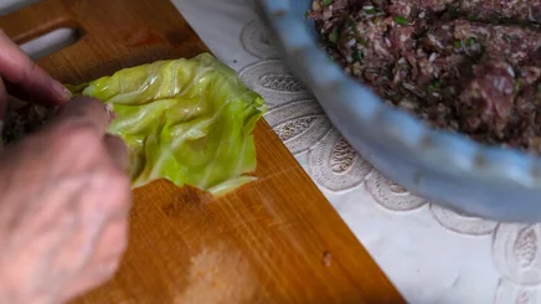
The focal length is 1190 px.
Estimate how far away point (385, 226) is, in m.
0.693
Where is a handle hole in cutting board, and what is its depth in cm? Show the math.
Position in the image: (51, 42)
Edge pixels: (25, 51), (81, 32)
Size in the image = √((81 - 25)² + (51 - 32)²) = 59 px
True size ≈ 4.0 cm
Distance from the camera = focal length × true size / size in the image = 1190 × 4.0 / 59 = 80.7 cm
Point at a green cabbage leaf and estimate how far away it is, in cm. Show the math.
Position in the image: (184, 120)
Edge pixels: (72, 88), (253, 153)
Size in the image = √((253 - 72)² + (153 - 88)²) = 192 px
True size ≈ 11.6 cm
Distance from the camera = focal length × true size / size in the image = 1190 × 11.6 / 192 = 71.9 cm
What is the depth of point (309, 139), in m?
0.730
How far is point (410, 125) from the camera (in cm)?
60.0
